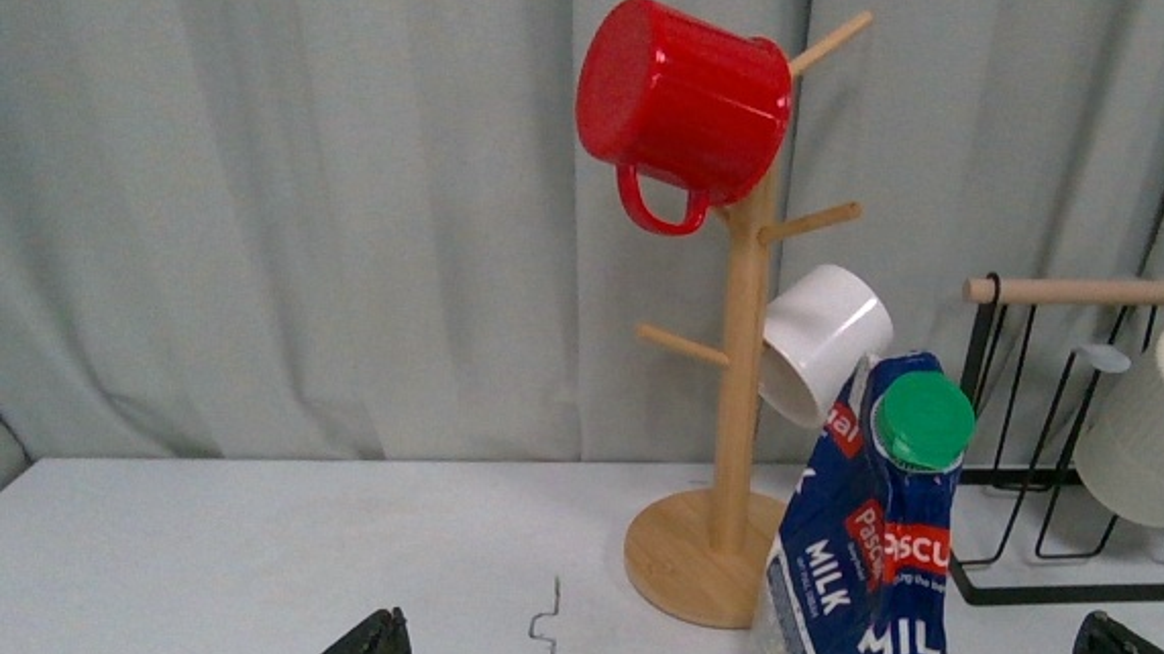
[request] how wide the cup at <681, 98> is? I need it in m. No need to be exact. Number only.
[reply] 0.09
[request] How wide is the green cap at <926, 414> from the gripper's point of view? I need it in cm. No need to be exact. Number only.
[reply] 3
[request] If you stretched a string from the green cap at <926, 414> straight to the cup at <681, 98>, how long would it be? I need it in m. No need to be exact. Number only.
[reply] 0.16
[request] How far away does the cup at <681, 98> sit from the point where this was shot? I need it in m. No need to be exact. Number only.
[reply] 0.32
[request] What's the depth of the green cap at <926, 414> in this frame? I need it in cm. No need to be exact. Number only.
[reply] 26
